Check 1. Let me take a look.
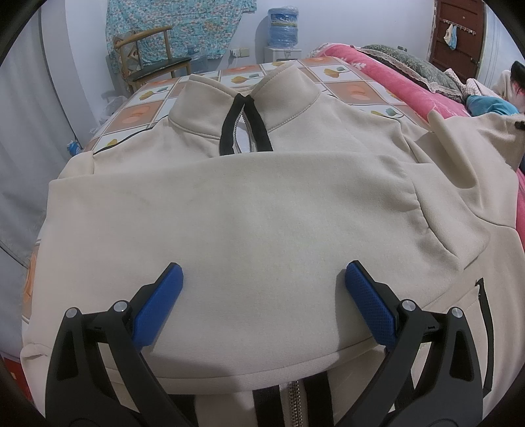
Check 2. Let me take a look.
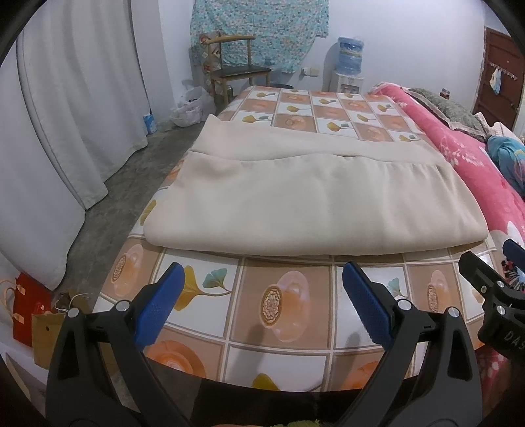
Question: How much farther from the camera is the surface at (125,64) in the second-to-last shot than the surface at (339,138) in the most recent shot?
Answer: 0.683 m

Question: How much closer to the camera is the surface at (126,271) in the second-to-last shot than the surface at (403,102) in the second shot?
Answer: 0.432 m

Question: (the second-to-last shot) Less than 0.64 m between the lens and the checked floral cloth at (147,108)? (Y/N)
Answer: Y

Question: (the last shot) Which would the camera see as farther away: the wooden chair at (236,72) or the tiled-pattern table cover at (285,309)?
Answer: the wooden chair

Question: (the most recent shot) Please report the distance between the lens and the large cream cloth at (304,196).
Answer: 0.223 m

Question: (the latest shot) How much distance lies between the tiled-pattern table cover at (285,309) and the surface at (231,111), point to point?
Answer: 0.475 m

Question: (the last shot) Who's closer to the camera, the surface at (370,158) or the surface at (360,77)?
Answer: the surface at (370,158)

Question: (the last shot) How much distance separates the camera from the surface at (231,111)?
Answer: 0.478 m

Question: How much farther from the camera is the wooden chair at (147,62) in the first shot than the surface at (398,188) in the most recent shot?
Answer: 0.948 m

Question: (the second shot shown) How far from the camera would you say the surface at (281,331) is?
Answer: 0.165 m

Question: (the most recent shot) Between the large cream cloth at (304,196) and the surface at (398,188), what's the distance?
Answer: 0.134 m

